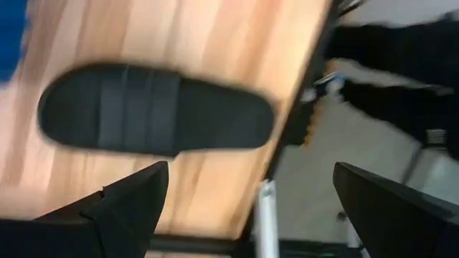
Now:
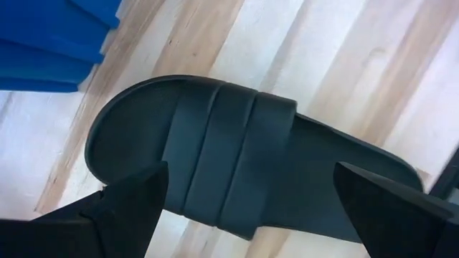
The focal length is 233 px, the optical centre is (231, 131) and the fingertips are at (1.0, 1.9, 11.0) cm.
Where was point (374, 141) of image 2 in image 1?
[250, 79]
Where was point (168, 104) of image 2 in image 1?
[94, 87]
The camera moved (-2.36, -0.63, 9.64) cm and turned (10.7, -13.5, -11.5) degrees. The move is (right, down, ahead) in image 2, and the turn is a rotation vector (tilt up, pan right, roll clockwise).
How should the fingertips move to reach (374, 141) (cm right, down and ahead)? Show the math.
Match in image 1: (250, 79)
Lens distortion: small
With the camera's turn undone = (250, 79) rotated by (-10.7, 13.5, 11.5) degrees = (312, 132)
Shift in x = 312 - 374 = -62 px
Pixels from centre = 312 - 231 = 81 px
Depth = (focal length * move right - pixels from centre * move ahead) / shift = (233 * (-2.36) - 81 * 9.64) / (-62) = (-549.88 - 780.84) / (-62) = -1330.72 / (-62) = 21.5 cm
Right of the camera ~ 13.4 cm
Down from the camera ~ 1.0 cm
From the fingertips = (right, down, depth) - fingertips = (13.4, 1.0, 21.5) - (1.0, 1.9, 11.0) = (12.4, -0.9, 10.5) cm
Between the fingers? no
